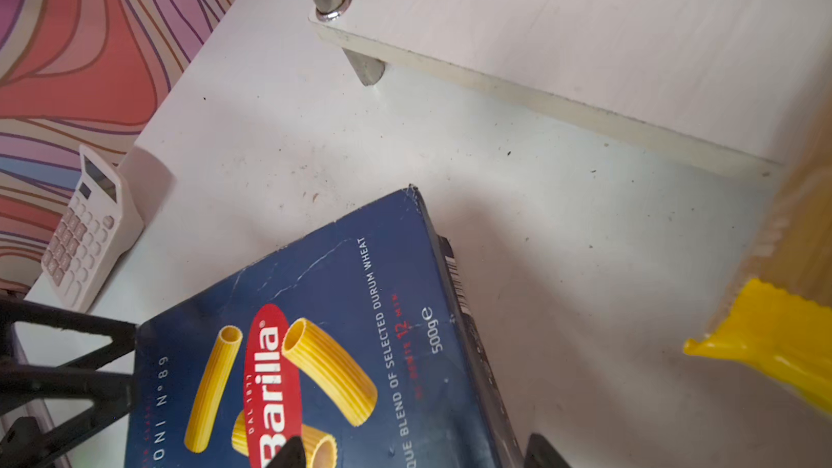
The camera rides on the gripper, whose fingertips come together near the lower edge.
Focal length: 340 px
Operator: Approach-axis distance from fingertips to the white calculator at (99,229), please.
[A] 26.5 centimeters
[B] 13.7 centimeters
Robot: A
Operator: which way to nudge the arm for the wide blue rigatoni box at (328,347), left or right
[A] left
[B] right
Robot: A
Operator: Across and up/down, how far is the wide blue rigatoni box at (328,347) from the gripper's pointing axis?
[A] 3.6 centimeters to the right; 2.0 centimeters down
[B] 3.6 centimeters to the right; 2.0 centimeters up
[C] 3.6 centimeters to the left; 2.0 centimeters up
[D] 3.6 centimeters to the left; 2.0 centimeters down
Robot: D
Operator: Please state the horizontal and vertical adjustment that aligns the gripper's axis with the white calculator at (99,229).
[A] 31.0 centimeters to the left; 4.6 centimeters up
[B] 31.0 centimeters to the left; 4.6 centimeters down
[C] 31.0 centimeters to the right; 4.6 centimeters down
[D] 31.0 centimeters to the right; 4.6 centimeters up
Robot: B
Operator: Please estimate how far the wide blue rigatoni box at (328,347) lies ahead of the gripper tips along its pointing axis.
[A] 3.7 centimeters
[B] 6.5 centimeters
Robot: B
